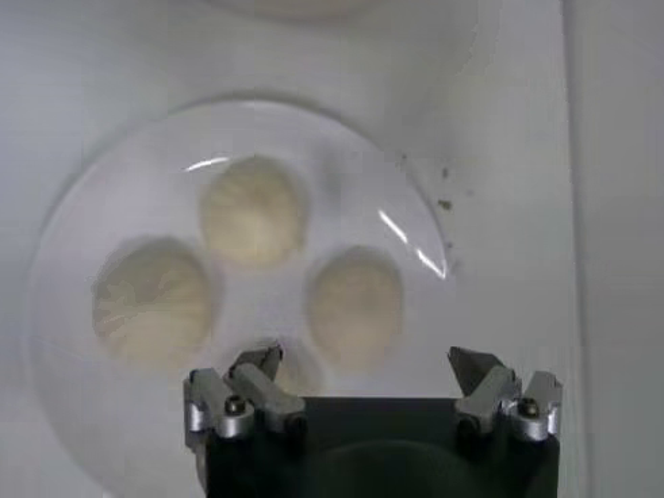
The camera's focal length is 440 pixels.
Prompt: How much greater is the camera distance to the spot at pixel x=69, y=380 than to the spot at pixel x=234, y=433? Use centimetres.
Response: 16.3 cm.

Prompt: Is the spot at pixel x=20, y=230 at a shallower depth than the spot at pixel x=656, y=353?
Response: Yes.

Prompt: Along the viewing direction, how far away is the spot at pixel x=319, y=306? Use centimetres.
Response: 35.4 cm.

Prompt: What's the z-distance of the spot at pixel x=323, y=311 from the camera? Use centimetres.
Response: 35.5 cm.

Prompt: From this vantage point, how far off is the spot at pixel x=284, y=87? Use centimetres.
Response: 36.8 cm.

